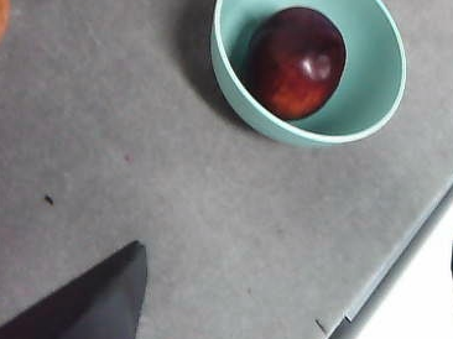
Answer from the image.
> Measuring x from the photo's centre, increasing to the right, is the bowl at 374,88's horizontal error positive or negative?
Positive
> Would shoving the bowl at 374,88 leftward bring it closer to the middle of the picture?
Yes
